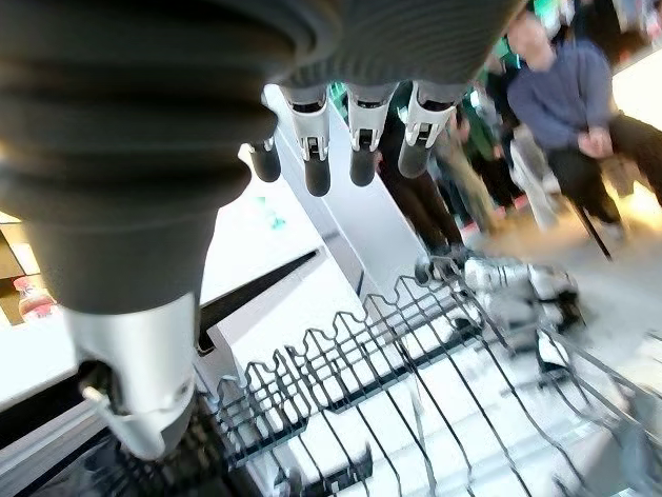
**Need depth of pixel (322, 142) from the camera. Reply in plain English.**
The camera sees pixel (322, 142) at a depth of 14.6 centimeters.

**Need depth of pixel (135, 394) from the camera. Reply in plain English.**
The camera sees pixel (135, 394) at a depth of 7.5 centimeters.

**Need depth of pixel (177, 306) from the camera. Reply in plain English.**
The camera sees pixel (177, 306) at a depth of 6.5 centimeters.

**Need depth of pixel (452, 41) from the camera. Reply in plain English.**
The camera sees pixel (452, 41) at a depth of 7.2 centimeters.

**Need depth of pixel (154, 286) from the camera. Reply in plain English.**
The camera sees pixel (154, 286) at a depth of 5.9 centimeters.

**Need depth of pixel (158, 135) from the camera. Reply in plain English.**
The camera sees pixel (158, 135) at a depth of 4.3 centimeters.

